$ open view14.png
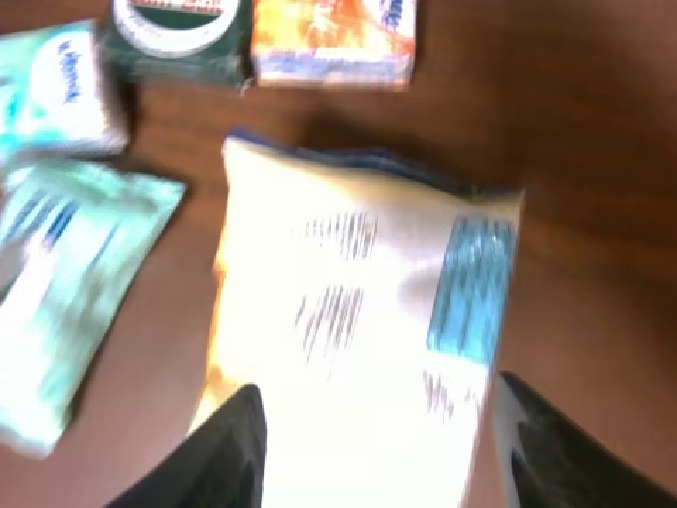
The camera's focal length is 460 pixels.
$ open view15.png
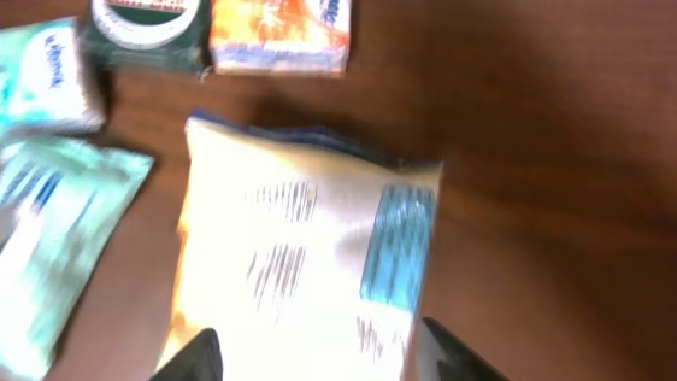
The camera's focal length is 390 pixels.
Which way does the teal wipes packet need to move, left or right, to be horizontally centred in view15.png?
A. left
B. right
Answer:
B. right
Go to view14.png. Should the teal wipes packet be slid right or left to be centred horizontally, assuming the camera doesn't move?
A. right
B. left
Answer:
A. right
